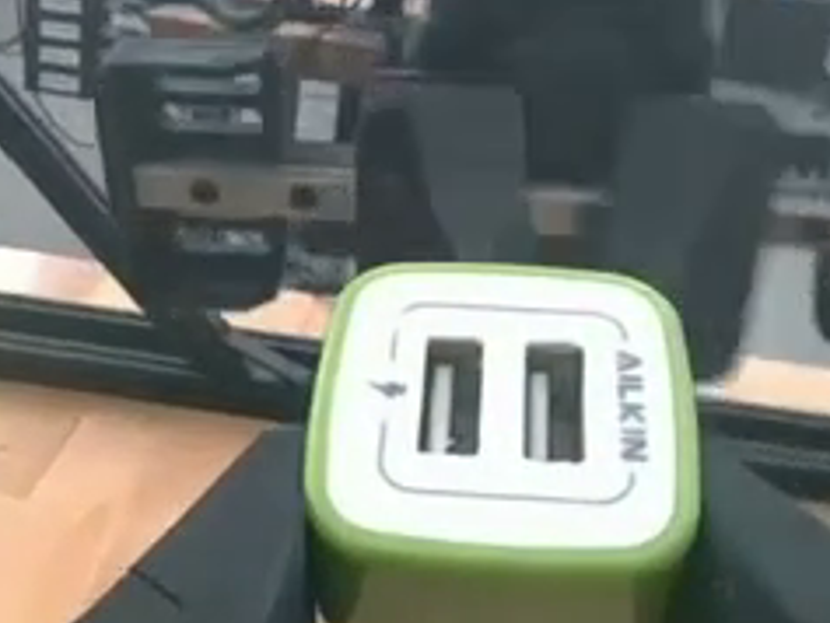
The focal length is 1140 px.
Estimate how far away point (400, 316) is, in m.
0.100
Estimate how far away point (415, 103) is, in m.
0.206
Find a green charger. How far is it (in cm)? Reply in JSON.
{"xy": [499, 477], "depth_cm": 9.1}
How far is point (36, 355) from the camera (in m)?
0.629
